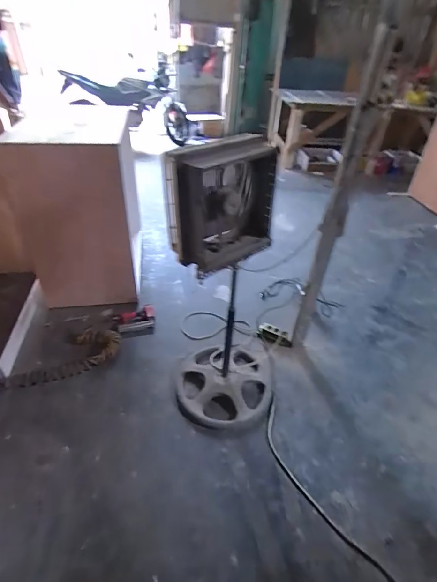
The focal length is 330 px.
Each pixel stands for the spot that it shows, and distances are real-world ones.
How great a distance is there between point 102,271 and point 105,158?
2.589 ft

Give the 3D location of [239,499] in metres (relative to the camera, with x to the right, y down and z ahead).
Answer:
(0.083, 0.804, 1.310)

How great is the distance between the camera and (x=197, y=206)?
3.564ft

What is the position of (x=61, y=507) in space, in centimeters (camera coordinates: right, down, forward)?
(-58.3, 80.3, 127.5)

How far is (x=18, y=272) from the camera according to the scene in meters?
2.091

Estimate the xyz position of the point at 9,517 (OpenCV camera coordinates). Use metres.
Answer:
(-0.750, 0.813, 1.236)

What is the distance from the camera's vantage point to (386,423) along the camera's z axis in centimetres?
161.1

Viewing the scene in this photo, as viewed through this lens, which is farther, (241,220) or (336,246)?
(336,246)

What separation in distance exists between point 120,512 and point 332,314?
1.559 meters

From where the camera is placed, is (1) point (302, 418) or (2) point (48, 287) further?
(2) point (48, 287)

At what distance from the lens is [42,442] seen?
1441 mm

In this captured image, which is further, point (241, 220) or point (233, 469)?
point (233, 469)

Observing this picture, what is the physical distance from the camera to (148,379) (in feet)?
5.497

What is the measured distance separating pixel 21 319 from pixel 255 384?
1323 millimetres

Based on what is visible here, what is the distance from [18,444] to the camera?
1429 mm

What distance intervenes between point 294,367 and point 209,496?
731mm

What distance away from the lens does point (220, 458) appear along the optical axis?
1.403 metres

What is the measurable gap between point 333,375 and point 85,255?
5.238ft

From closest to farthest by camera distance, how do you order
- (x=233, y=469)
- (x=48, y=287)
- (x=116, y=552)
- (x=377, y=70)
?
(x=377, y=70)
(x=116, y=552)
(x=233, y=469)
(x=48, y=287)

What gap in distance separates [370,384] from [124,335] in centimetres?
137.0

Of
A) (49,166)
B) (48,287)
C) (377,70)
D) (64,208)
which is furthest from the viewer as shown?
(48,287)

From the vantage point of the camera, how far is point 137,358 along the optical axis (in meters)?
1.770

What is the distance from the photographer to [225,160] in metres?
0.963
